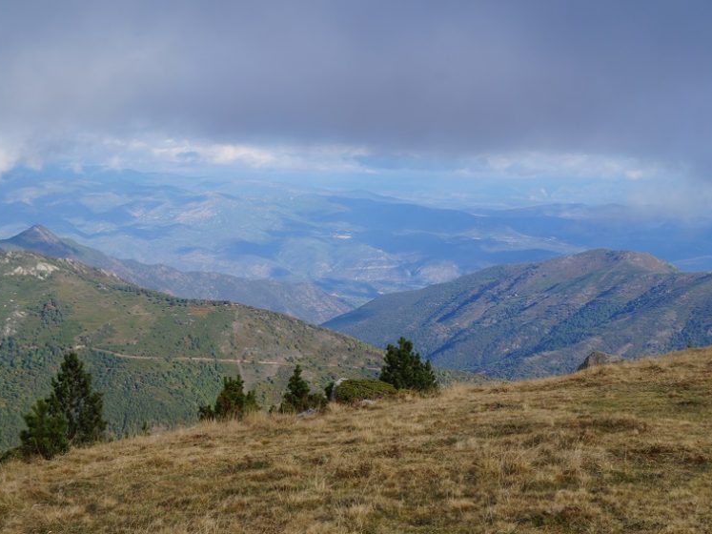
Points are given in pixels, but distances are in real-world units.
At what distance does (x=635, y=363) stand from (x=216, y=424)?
19373mm

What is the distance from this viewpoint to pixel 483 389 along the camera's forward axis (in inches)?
986

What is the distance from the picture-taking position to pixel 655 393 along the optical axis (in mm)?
18674

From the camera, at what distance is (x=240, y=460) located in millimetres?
14564

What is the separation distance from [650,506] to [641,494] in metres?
0.62

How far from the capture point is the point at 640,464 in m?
11.4

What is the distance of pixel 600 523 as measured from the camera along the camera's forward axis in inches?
344

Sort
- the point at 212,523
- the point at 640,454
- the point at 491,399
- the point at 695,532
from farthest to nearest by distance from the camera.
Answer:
the point at 491,399 → the point at 640,454 → the point at 212,523 → the point at 695,532

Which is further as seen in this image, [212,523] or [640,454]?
[640,454]

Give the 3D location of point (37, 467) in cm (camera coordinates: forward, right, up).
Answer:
(1641, -930, -587)

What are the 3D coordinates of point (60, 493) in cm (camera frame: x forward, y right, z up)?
(1314, -691, -530)

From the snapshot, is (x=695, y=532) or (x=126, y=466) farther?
(x=126, y=466)

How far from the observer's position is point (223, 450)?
16263 millimetres

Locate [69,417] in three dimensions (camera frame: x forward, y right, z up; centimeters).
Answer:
(3689, -1884, -988)

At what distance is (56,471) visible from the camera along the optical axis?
15500mm

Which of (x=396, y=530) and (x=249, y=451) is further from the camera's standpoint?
(x=249, y=451)

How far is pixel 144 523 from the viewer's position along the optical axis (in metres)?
10.6

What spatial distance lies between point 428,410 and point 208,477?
29.1 feet

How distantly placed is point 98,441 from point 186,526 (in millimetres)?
13435

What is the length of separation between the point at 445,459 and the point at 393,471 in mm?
1445

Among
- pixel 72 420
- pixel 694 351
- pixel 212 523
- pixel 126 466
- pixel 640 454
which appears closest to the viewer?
pixel 212 523

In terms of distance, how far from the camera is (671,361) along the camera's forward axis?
25.3 meters

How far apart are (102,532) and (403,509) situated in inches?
218
